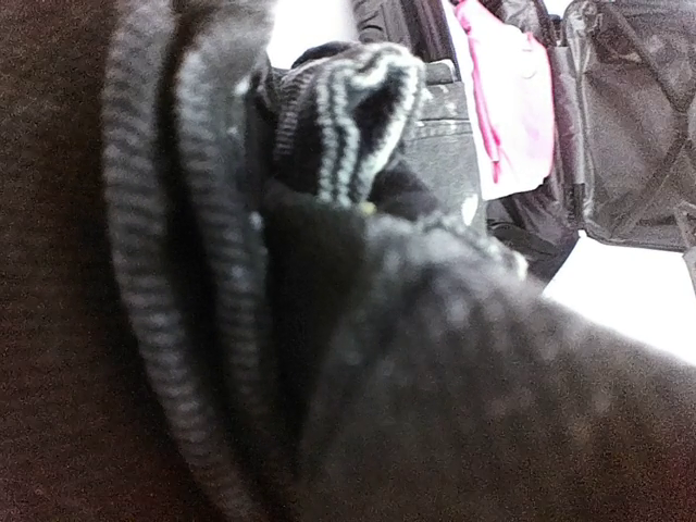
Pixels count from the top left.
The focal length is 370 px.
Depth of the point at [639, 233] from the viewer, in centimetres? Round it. 47 centimetres
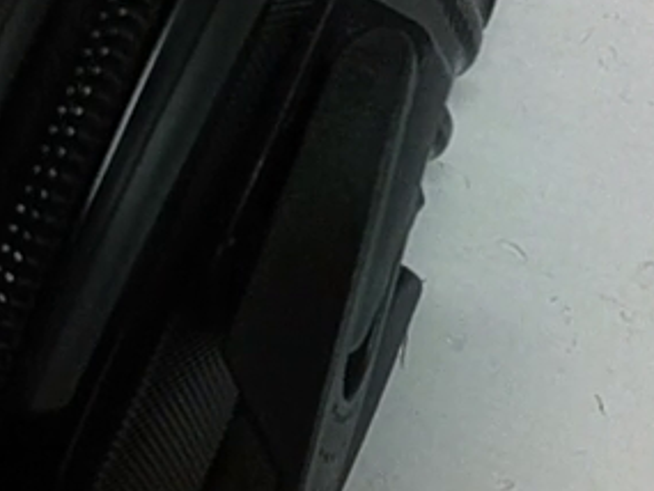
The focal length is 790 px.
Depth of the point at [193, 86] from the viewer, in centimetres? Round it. 8 centimetres
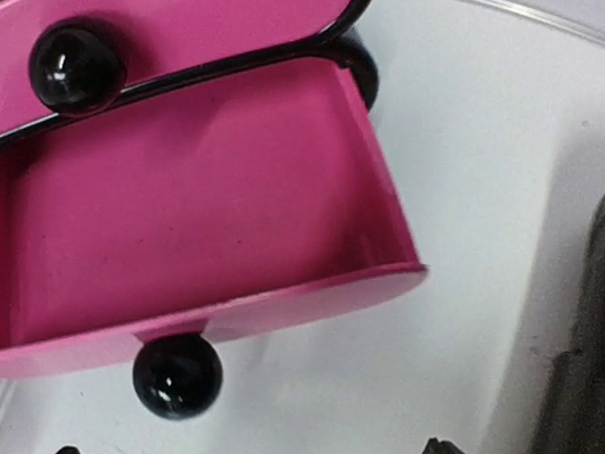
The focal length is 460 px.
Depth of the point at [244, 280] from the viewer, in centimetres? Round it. 17 centimetres
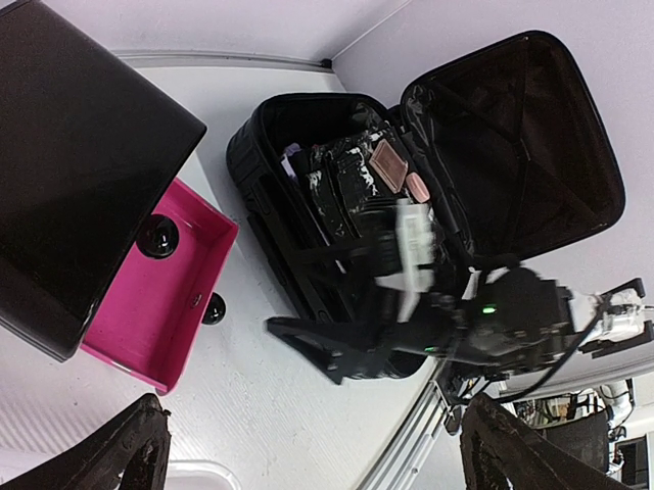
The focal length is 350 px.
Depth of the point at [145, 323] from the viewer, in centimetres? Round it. 27 centimetres
